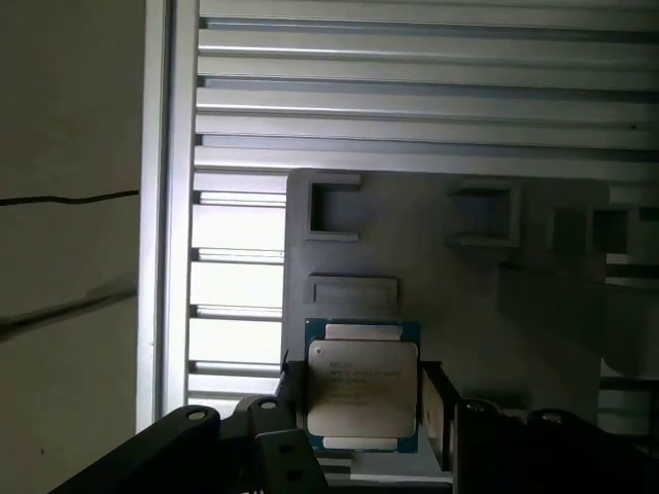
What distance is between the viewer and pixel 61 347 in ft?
3.69

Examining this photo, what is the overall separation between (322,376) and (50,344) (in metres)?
1.26

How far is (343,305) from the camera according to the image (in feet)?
0.88

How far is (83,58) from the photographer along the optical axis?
1.10 m

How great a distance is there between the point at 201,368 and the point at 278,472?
0.738ft

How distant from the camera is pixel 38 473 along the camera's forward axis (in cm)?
115.6

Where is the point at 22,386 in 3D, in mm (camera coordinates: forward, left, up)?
(1131, 867, -379)

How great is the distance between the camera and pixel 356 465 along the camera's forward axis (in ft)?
0.92

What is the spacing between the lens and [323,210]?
272mm

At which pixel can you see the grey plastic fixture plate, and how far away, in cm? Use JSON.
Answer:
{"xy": [432, 289], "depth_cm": 27.4}

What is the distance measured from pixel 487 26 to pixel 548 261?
16.5 cm

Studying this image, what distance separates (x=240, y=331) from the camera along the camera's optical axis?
28.4cm

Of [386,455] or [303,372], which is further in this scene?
[386,455]

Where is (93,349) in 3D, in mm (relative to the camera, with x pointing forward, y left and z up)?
(1122, 659, -272)

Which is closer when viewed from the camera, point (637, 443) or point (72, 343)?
point (637, 443)

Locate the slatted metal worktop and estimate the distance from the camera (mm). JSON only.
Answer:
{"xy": [412, 93], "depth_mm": 278}

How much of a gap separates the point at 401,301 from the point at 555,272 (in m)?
0.11

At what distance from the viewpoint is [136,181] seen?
1.11 metres

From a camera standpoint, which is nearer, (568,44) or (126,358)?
(568,44)
